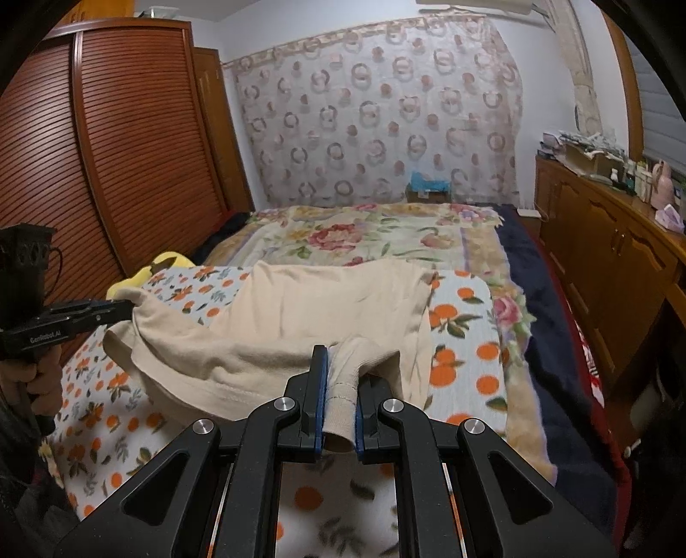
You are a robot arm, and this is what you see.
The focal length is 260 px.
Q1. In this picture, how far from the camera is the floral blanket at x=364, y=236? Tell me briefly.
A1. It's about 112 centimetres away.

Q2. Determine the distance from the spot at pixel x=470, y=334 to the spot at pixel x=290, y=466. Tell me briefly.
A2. roughly 20 centimetres

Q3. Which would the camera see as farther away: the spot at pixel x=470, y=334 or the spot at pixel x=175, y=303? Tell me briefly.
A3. Probably the spot at pixel x=175, y=303.

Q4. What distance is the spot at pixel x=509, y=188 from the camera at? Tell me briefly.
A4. The depth is 157 centimetres.

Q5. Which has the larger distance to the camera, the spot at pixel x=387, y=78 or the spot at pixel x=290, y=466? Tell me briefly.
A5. The spot at pixel x=387, y=78, by depth.

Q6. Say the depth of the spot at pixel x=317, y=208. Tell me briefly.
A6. The camera is 148 centimetres from the spot at pixel x=317, y=208.

